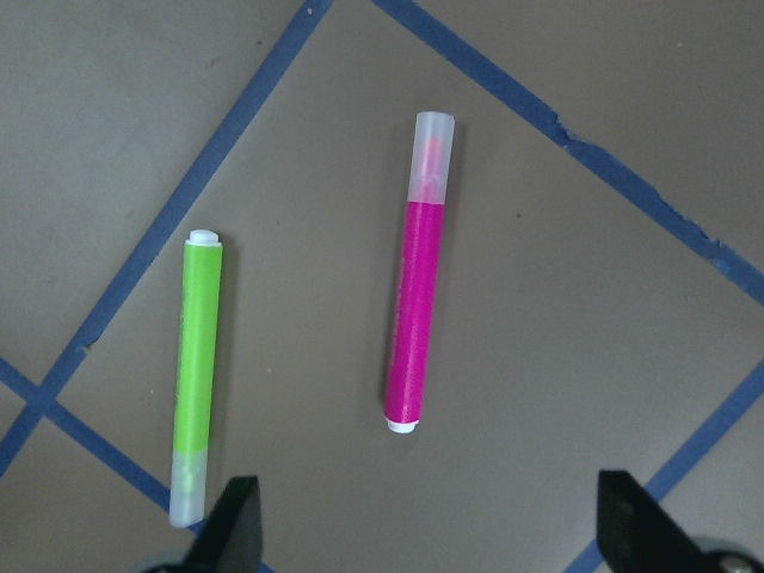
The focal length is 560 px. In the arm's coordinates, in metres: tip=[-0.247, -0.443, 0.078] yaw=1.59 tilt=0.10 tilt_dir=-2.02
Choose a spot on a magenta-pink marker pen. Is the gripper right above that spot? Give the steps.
Magenta-pink marker pen: at (417, 303)
Going straight down, the gripper lands at: (428, 405)
Error right in the image ≈ -0.003 m
Error up in the image ≈ 0.047 m
Image right, in the arm's axes = (cos(yaw), sin(yaw)) = (cos(1.59), sin(1.59)) = (-0.019, 1.000)
Image up, in the arm's axes = (-sin(yaw), cos(yaw)) = (-1.000, -0.019)
Move = error right × image right + error up × image up = -0.003 × (-0.019, 1.000) + 0.047 × (-1.000, -0.019) = (-0.047, -0.004) m
Goal = tip + move = (-0.247, -0.443) + (-0.047, -0.004) = (-0.294, -0.447) m
Length of the move = √((-0.047)² + (-0.004)²) = 0.047 m
Lined up (within 0.02 m)? 0.047 ≥ 0.02, so no
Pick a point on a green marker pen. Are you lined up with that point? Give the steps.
Green marker pen: at (197, 382)
Going straight down, the gripper lands at: (428, 405)
Error right in the image ≈ -0.098 m
Error up in the image ≈ 0.014 m
Image right, in the arm's axes = (cos(yaw), sin(yaw)) = (cos(1.59), sin(1.59)) = (-0.019, 1.000)
Image up, in the arm's axes = (-sin(yaw), cos(yaw)) = (-1.000, -0.019)
Move = error right × image right + error up × image up = -0.098 × (-0.019, 1.000) + 0.014 × (-1.000, -0.019) = (-0.012, -0.098) m
Goal = tip + move = (-0.247, -0.443) + (-0.012, -0.098) = (-0.259, -0.541) m
Length of the move = √((-0.012)² + (-0.098)²) = 0.099 m
Lined up (within 0.02 m)? 0.099 ≥ 0.02, so no
